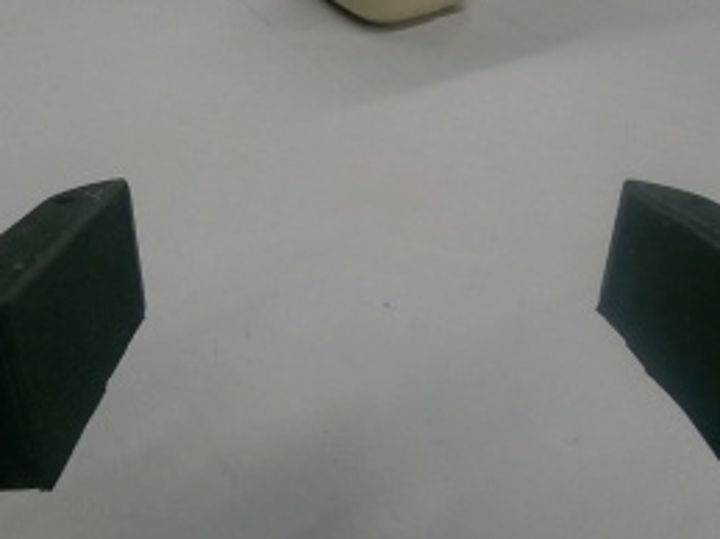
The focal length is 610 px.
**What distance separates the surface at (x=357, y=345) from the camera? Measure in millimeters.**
The camera is 172 mm from the surface at (x=357, y=345).

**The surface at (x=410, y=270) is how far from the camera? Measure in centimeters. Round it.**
Depth: 19 cm.

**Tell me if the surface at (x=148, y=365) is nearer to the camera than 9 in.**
Yes.

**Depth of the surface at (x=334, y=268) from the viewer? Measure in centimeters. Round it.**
Depth: 19 cm.

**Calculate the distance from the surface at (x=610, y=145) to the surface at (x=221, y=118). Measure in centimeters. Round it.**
Looks like 16 cm.

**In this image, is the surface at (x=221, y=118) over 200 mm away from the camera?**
Yes.

